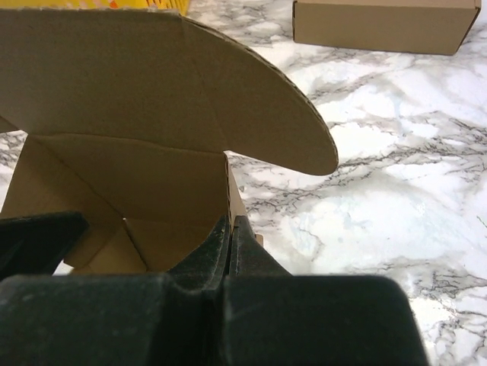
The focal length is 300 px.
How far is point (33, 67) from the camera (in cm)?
10.2
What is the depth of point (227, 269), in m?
0.085
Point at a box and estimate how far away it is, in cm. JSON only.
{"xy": [403, 26], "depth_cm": 31.2}
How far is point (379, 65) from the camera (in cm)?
33.3
